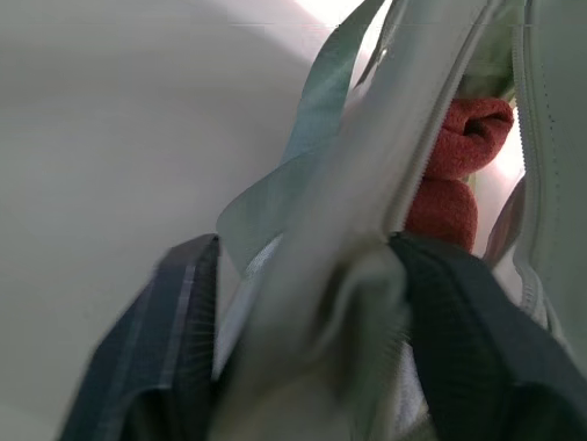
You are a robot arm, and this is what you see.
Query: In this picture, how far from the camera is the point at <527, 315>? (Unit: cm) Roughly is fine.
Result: 7 centimetres
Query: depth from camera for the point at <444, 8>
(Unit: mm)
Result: 99 millimetres
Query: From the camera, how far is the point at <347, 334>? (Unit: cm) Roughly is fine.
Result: 9 centimetres
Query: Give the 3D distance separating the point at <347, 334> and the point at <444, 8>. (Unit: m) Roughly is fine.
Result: 0.07 metres
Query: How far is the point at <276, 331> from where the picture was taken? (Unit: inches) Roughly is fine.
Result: 3 inches
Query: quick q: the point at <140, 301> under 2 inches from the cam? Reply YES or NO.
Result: NO
